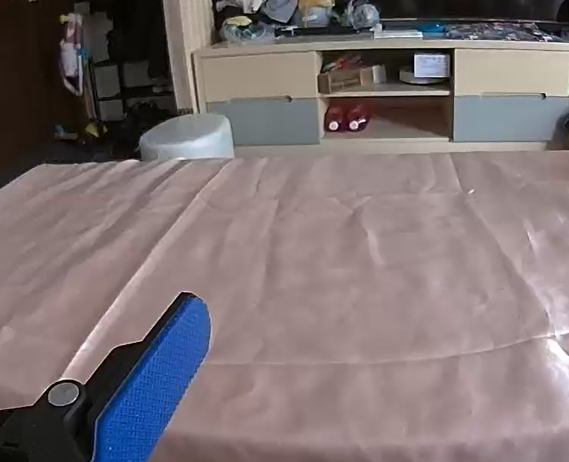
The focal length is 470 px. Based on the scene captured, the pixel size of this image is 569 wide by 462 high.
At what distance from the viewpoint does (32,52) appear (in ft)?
7.26

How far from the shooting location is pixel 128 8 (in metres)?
2.03

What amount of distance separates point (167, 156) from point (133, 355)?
1403mm

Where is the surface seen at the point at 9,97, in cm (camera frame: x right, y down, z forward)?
(-149.9, -62.3, 208.6)

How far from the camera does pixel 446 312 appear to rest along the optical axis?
1.219 feet

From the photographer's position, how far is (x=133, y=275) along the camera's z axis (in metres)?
0.48

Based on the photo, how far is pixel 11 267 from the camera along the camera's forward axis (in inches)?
20.24

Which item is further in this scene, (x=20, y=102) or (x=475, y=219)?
(x=20, y=102)

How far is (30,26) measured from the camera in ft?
7.12

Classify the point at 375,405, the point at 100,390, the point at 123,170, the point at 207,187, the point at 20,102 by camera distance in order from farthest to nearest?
the point at 20,102 > the point at 123,170 > the point at 207,187 > the point at 375,405 > the point at 100,390

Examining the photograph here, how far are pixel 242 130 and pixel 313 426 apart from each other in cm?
161.0

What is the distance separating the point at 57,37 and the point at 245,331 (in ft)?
8.16

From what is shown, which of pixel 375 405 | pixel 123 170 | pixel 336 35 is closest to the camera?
pixel 375 405

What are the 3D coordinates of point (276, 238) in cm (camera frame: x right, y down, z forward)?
(-0.9, 0.9, 52.0)

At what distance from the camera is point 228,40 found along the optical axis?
5.938 ft

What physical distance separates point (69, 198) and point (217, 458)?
0.53m

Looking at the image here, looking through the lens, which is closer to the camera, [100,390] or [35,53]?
[100,390]

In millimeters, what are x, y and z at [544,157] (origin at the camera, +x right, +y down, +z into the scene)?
(397, -108, 630)

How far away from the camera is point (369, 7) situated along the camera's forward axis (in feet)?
5.57

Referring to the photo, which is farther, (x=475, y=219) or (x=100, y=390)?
(x=475, y=219)

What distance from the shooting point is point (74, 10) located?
215.5 cm

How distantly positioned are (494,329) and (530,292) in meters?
0.06

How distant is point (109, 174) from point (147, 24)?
1552mm
